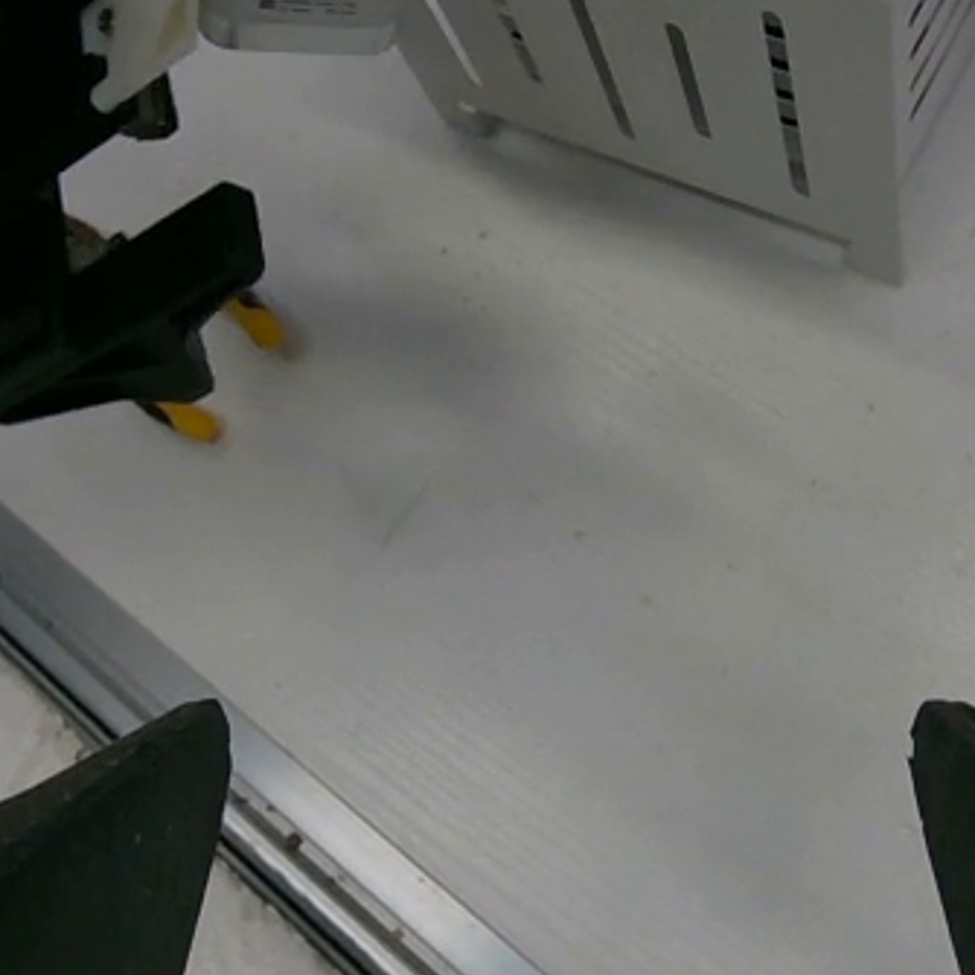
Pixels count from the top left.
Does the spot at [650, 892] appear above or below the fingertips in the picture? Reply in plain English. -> The spot at [650, 892] appears below the fingertips in the picture.
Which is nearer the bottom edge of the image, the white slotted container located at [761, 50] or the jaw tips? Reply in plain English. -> The jaw tips are nearer the bottom of the image than the white slotted container located at [761, 50].
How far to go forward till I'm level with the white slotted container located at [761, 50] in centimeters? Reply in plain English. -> Roughly 20.5 centimetres.
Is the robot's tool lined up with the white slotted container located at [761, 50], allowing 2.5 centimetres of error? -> No
